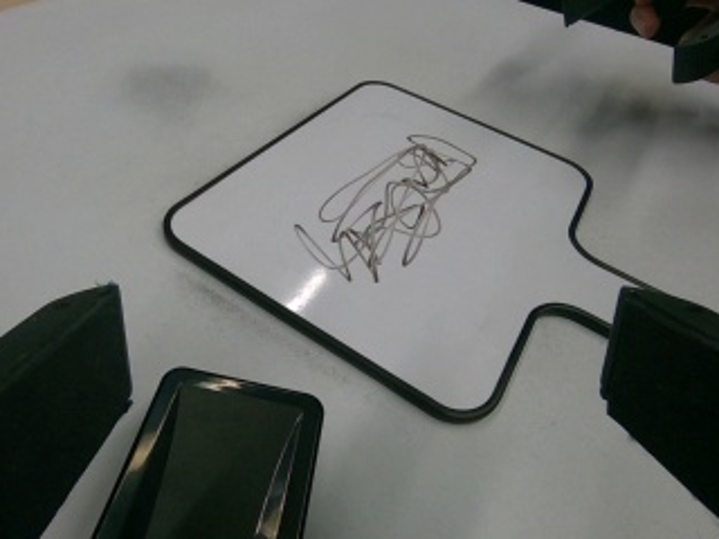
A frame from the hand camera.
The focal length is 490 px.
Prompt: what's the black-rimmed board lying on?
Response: a white surface

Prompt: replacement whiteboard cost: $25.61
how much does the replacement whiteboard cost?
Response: $25.61

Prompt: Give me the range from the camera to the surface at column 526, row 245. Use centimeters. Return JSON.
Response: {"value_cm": 24.9}

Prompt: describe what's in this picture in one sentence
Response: A paddle-shaped whiteboard with a black rim and dark scribbles on it lies on a white surface, with a glossy black rectangular object near it and dark gripper jaws at the left and right edges.

